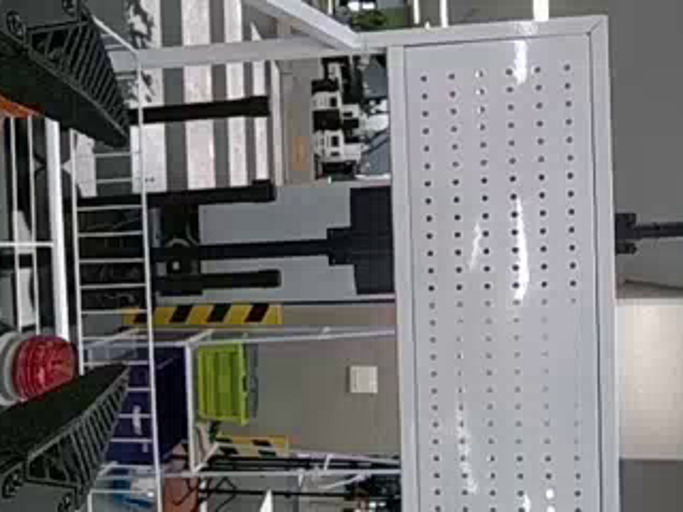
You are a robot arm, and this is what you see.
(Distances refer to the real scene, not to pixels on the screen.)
Input: Give an estimate of the distance between the point at [302, 321] and the point at [357, 122].
Output: Roughly 23.4 ft.
Input: checking depth order, the point at [643, 48] or the point at [302, 321] nearer the camera?
Output: The point at [302, 321].
Input: Give me the depth of the point at [178, 158].
Output: Roughly 8.1 ft.
Input: Which is nearer to the camera, would you say: the point at [427, 363] or the point at [368, 316]?
Output: The point at [427, 363].
Input: Estimate, in the real 3D scene, the distance from the point at [643, 48] to the point at [178, 158].
Output: Roughly 8.3 ft.
Input: Which is more close to camera, the point at [415, 404] or the point at [357, 122]?
Output: The point at [415, 404].
